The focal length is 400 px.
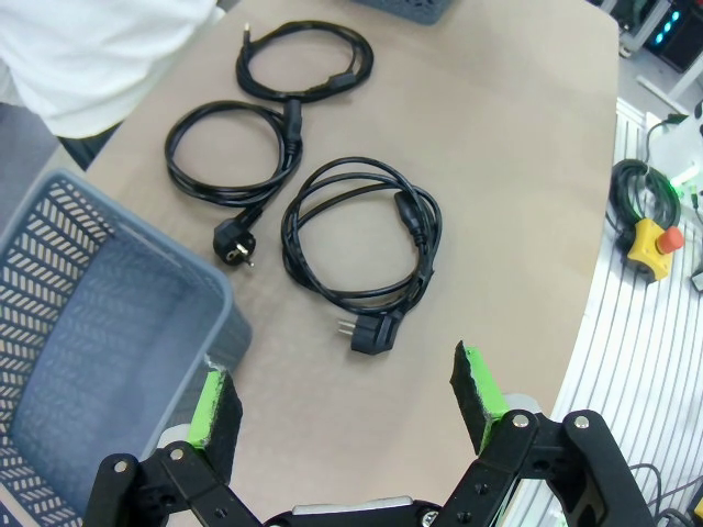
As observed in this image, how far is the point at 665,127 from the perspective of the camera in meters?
0.646

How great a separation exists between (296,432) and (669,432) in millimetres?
619

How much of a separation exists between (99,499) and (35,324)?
1.182 feet

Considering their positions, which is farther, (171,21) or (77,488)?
(171,21)

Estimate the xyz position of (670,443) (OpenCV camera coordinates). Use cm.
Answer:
(54.0, 29.6, 47.5)

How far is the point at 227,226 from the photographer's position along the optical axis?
36.3 centimetres

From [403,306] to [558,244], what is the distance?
199 mm

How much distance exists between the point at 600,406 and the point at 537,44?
0.568 m

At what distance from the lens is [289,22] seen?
1.540 ft

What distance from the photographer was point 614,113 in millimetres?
481

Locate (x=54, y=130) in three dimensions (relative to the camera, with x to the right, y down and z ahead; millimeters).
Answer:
(-448, -209, 450)

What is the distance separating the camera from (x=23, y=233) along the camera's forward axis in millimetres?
263

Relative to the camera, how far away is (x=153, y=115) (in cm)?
43.5

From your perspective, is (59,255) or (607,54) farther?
(607,54)

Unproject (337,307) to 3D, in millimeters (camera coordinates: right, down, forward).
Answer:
(-15, 36, 375)

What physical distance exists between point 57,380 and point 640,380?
0.799 meters

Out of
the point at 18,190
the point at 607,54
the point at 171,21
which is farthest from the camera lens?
the point at 18,190

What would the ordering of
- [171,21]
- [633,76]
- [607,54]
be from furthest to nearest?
[633,76], [607,54], [171,21]

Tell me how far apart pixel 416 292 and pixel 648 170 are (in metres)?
0.576

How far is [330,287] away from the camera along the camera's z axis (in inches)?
14.97

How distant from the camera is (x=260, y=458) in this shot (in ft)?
1.077

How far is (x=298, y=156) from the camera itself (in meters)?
0.411

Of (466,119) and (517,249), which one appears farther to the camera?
(466,119)
